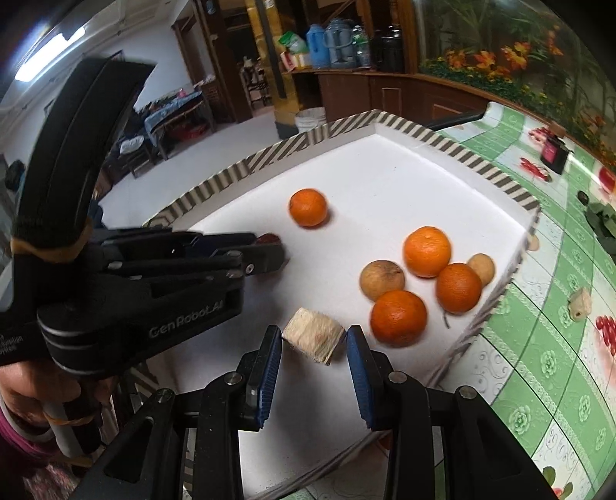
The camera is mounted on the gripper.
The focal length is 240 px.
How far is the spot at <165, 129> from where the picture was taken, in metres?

2.576 metres

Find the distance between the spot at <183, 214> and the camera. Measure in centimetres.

19.3 centimetres

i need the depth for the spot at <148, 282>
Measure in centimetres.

6.7 centimetres

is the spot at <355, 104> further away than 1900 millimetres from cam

no

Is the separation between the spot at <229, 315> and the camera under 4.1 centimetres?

no

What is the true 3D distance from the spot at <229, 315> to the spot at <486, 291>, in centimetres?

16.2 centimetres

